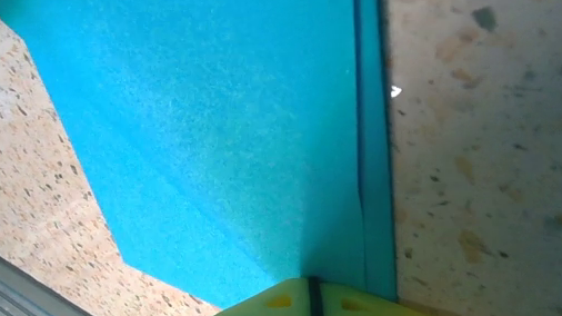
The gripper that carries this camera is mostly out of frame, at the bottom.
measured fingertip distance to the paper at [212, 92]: 5.0 cm.
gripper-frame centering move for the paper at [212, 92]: 2.0 cm to the left and 4.5 cm up.
